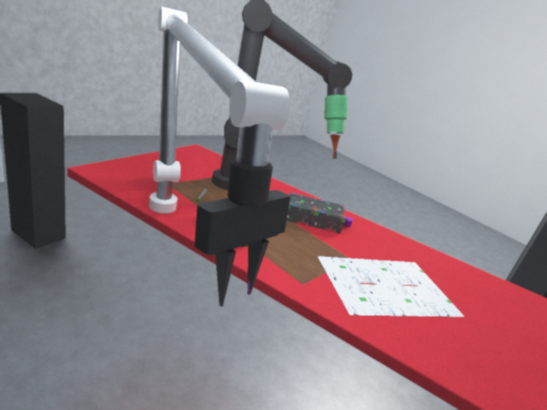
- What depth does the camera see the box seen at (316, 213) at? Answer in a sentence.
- It's 1.08 metres away.
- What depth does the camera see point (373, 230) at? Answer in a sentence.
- It's 1.18 metres away.
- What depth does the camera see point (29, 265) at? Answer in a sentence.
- It's 1.83 metres away.
